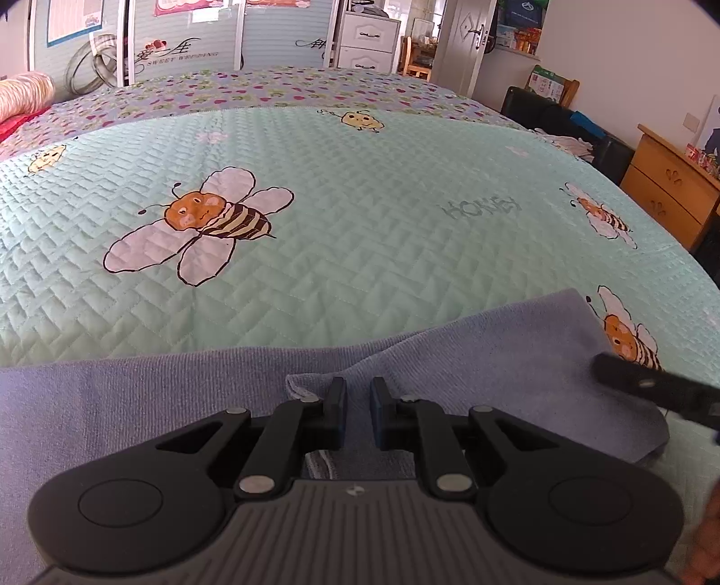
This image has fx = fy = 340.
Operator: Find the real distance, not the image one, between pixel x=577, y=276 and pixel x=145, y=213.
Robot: about 40.3 centimeters
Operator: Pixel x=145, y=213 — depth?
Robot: about 24.6 centimeters
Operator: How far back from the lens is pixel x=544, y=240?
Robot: about 30.7 centimeters
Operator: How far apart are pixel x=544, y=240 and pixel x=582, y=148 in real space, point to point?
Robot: about 137.9 centimeters
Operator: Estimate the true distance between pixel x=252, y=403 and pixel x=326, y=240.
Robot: about 14.5 centimeters
